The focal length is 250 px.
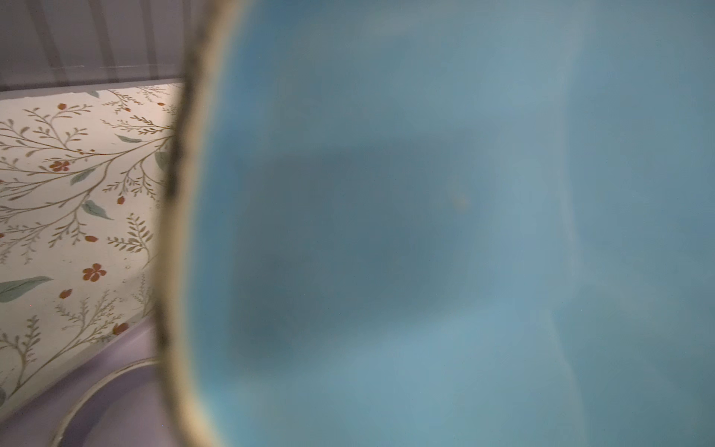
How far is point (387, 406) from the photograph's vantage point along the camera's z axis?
95 mm

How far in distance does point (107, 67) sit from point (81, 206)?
0.241 m

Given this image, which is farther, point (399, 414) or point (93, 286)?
point (93, 286)

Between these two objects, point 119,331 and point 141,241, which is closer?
point 119,331

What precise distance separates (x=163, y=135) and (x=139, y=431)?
0.346m

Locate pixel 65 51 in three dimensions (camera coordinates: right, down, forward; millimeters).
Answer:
(-385, -212, 330)

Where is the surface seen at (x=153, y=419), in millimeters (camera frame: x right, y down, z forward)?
(-122, 110, 150)

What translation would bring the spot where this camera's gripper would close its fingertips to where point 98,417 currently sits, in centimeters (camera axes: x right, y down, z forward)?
(-14.4, 5.0, 4.5)

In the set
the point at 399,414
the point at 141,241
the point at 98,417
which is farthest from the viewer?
the point at 141,241

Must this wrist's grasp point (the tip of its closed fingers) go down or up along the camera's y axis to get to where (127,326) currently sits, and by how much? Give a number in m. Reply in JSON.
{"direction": "down", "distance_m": 0.038}

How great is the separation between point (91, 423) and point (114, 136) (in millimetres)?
325

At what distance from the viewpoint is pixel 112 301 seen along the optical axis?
236 mm

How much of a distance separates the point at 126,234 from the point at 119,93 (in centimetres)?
22.8

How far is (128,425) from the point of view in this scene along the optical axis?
144mm

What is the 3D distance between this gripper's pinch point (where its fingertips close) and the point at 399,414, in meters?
0.023

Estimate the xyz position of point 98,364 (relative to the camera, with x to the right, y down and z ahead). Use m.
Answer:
(-0.213, 0.107, 0.205)

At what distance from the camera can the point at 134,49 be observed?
381mm

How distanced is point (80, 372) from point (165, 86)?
15.39 inches

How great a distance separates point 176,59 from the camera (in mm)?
436

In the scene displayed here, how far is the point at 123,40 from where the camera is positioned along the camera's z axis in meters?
0.366

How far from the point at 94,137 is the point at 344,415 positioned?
432 millimetres

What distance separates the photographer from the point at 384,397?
9.6cm

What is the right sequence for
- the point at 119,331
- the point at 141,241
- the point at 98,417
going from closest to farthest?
the point at 98,417, the point at 119,331, the point at 141,241

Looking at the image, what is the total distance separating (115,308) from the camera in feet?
0.769

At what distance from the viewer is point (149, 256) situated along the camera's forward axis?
10.62 inches
